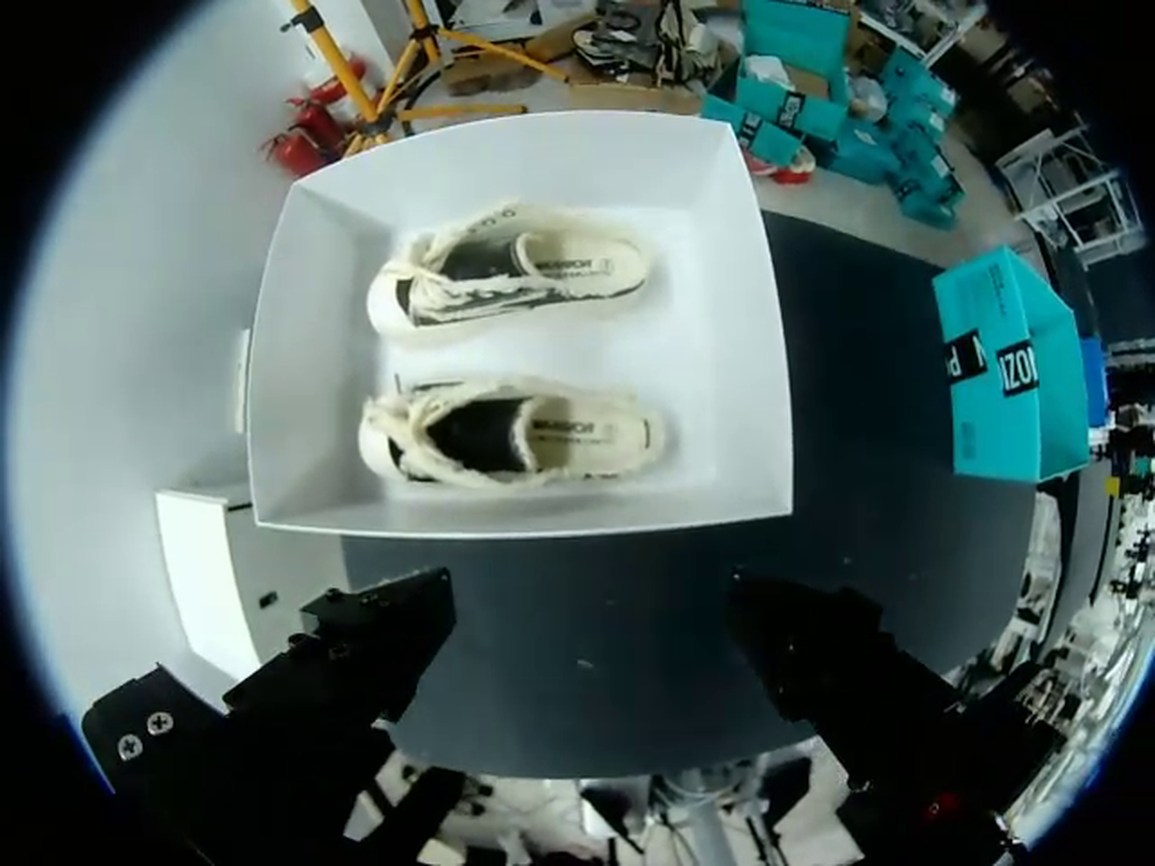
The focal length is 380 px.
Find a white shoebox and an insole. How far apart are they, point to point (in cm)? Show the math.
White shoebox: at (699, 350), depth ≈ 33.9 cm
Insole: at (580, 437), depth ≈ 31.4 cm
Gap in the image plane ≈ 13.7 cm
Depth gap = 33.9 − 31.4 = 2.5 cm
Straight-line distance = √(gap in the image plane² + depth gap²) = √(13.7² + 2.5²) = 13.9 cm
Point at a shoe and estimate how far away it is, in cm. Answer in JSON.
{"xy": [482, 433], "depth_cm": 27.1}
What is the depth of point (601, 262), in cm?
31.4
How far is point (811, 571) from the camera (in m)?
0.35
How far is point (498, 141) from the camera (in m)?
0.23
